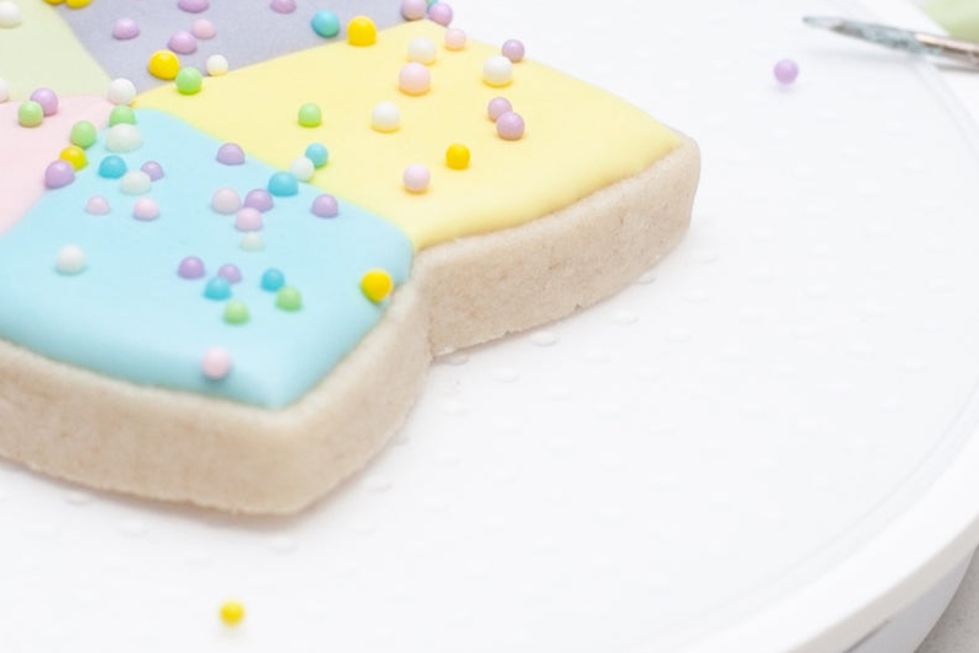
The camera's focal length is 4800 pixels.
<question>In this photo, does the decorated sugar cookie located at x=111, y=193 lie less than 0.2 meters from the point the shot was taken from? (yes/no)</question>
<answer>No.</answer>
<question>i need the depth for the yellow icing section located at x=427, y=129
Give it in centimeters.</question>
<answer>Around 39.0 centimeters.</answer>
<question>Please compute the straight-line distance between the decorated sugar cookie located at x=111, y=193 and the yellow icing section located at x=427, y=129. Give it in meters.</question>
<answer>About 0.028 meters.</answer>
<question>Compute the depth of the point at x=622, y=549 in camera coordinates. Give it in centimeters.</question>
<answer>About 35.8 centimeters.</answer>
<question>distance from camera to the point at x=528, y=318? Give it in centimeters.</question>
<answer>Estimated at 38.2 centimeters.</answer>
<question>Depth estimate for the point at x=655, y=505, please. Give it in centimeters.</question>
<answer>Estimated at 36.3 centimeters.</answer>
